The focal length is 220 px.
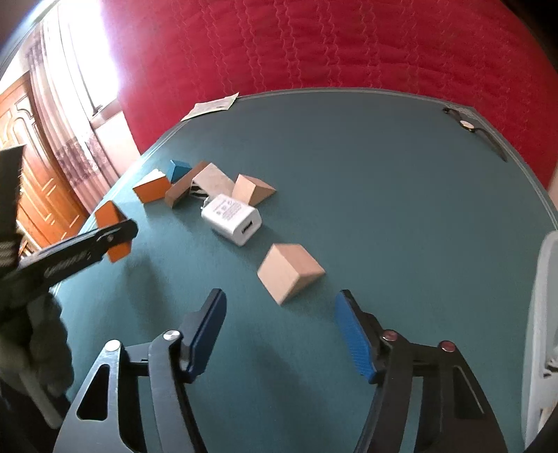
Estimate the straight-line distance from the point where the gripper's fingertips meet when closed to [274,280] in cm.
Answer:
1.2

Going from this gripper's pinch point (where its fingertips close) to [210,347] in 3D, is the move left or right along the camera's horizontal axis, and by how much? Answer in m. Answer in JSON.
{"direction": "left", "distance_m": 0.032}

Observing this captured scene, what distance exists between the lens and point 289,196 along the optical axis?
0.644 ft

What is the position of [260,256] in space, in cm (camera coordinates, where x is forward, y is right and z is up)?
(16.0, -1.4, -1.5)

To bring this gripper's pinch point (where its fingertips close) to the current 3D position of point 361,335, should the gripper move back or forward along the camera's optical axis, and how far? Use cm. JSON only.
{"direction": "back", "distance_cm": 5.3}

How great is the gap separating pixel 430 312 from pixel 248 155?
0.839 ft

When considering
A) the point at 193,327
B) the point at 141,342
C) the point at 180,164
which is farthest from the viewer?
the point at 180,164

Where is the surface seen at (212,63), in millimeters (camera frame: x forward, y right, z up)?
(433, -187, 482)

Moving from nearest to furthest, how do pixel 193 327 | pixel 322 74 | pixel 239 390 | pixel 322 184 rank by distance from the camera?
1. pixel 193 327
2. pixel 239 390
3. pixel 322 184
4. pixel 322 74

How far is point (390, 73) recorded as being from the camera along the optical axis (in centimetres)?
34.7

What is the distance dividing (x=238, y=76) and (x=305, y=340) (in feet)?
2.007

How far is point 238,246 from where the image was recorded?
170 mm

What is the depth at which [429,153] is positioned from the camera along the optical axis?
204mm

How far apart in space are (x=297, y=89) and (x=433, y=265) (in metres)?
0.494

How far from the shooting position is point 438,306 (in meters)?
0.107

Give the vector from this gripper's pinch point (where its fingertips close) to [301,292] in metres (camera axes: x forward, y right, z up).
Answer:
(0.007, 0.013, -0.001)

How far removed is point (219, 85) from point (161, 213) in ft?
1.584

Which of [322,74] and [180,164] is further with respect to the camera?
[322,74]

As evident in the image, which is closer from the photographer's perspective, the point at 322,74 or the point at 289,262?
the point at 289,262

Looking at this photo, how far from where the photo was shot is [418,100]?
32.3 centimetres

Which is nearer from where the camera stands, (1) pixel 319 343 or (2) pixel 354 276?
(1) pixel 319 343

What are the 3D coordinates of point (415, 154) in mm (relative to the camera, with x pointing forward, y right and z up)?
(206, 162, 97)

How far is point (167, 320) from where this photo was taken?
139 millimetres

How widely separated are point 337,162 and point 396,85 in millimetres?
385

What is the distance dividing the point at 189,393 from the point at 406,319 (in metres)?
0.146

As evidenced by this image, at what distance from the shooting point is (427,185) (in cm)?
17.4

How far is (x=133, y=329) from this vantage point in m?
0.136
